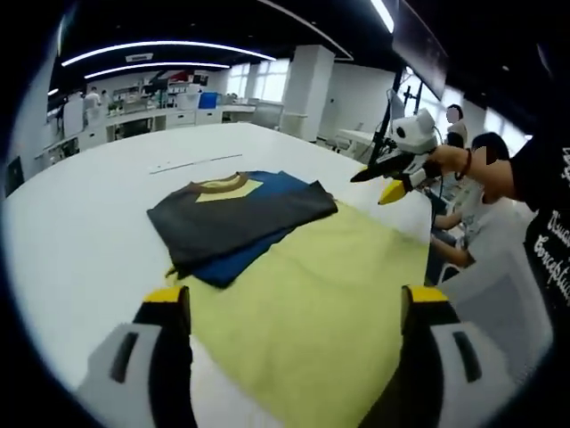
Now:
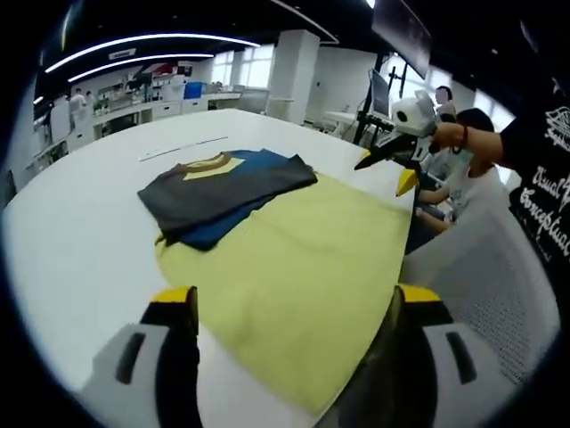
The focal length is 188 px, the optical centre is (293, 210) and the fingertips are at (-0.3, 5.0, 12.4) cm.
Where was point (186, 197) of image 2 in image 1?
[200, 223]
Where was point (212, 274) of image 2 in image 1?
[229, 315]
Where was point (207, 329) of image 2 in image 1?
[224, 372]
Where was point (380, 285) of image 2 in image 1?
[394, 326]
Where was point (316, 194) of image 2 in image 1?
[336, 226]
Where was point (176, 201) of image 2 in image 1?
[189, 226]
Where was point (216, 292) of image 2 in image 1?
[234, 335]
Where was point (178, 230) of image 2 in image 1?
[191, 263]
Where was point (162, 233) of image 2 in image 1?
[173, 265]
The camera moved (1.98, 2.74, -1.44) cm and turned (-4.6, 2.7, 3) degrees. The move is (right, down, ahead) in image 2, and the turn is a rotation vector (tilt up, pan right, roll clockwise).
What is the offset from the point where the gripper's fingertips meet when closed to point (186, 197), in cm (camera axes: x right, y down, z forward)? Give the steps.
Same point in image 1: (200, 223)
Lens distortion: too large to triangulate
Depth: about 26.4 cm
Right of the camera: about -16.9 cm
Down from the camera: about -2.0 cm
Offset = (right, down, depth) - fingertips = (-16.9, -2.0, 26.4) - (-0.3, 5.0, 12.4) = (-16.6, -7.0, 14.0) cm
Between the fingers? no
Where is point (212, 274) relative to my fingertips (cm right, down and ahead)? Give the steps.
Same point in image 1: (229, 315)
Lens distortion: too large to triangulate
Depth: about 18.0 cm
Right of the camera: about -8.6 cm
Down from the camera: about 6.8 cm
Offset = (right, down, depth) - fingertips = (-8.6, 6.8, 18.0) - (-0.3, 5.0, 12.4) = (-8.3, 1.8, 5.6) cm
Between the fingers? no
